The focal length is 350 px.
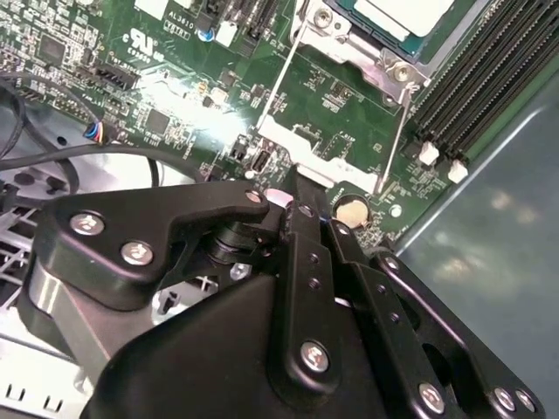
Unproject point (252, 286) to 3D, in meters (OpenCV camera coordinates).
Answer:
(-0.006, 0.020, 0.086)

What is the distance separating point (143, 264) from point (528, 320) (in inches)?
11.15

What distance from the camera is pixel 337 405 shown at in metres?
0.07

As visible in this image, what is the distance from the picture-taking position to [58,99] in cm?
18.4

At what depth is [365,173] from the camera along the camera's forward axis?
20.3cm

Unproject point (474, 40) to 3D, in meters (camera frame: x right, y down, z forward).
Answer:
(0.095, -0.080, 0.165)

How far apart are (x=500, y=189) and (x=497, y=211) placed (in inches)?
0.59

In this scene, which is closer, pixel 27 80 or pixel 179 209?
pixel 179 209

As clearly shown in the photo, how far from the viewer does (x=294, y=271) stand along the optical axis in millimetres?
87

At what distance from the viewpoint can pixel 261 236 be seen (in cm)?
11.7

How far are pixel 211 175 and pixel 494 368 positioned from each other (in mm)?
162

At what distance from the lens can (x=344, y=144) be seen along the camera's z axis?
19.4 centimetres

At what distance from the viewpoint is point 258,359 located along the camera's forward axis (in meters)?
0.07

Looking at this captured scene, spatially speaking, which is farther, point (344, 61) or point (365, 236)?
point (365, 236)

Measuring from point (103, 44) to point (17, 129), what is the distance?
0.07 m

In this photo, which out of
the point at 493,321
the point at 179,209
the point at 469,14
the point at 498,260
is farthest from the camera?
the point at 493,321

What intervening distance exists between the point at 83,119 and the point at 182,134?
55 millimetres

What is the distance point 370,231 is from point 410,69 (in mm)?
101

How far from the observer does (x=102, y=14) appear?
0.16 meters

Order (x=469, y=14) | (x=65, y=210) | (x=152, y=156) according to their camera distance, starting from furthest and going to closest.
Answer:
(x=152, y=156) > (x=469, y=14) > (x=65, y=210)

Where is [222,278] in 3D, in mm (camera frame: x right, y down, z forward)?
(-18, 22, 109)

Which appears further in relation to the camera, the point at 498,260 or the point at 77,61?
the point at 498,260

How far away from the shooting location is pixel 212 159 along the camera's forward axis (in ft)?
0.66
